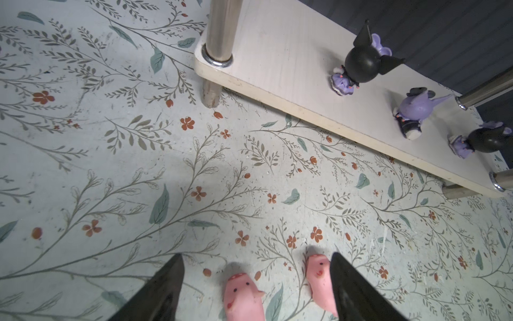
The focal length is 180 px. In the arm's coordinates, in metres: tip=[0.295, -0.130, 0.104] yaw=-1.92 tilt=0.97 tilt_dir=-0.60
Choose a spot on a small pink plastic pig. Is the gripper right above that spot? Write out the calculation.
Small pink plastic pig: at (243, 295)
Spot straight below the gripper: (222, 261)
Gap right in the image ≈ 0.014 m
Gap up in the image ≈ -0.024 m
Image right, in the arm's axes = (cos(yaw), sin(yaw)) = (cos(-1.92), sin(-1.92)) = (-0.342, -0.940)
Image up, in the arm's axes = (-sin(yaw), cos(yaw)) = (0.940, -0.342)
Move = gap right × image right + gap up × image up = 0.014 × (-0.342, -0.940) + (-0.024) × (0.940, -0.342) = (-0.027, -0.005) m
Target = tip + move = (0.295, -0.130) + (-0.027, -0.005) = (0.268, -0.135) m
Length of the move = √((-0.027)² + (-0.005)²) = 0.027 m
Lined up (within 0.02 m)? 0.027 ≥ 0.02, so no
